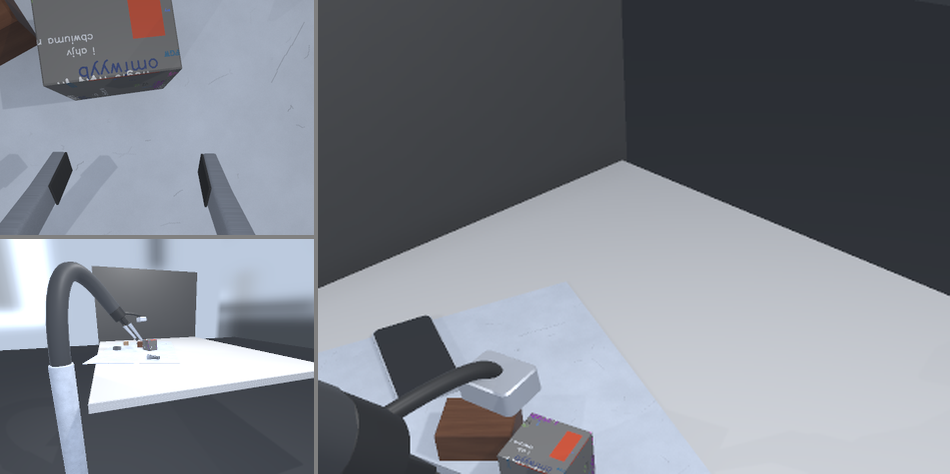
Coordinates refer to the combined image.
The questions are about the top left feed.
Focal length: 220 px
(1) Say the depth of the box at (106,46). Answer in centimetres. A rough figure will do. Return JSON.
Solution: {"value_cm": 10}
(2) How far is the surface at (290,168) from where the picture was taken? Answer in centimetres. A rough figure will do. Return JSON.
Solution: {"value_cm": 18}
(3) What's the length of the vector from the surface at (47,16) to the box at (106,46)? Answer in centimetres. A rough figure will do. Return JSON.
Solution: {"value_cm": 3}
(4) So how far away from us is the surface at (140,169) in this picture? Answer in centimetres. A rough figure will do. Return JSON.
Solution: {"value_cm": 17}
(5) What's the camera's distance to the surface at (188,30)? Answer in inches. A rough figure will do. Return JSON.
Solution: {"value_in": 7}
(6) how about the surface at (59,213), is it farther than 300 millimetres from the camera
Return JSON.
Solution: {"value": false}
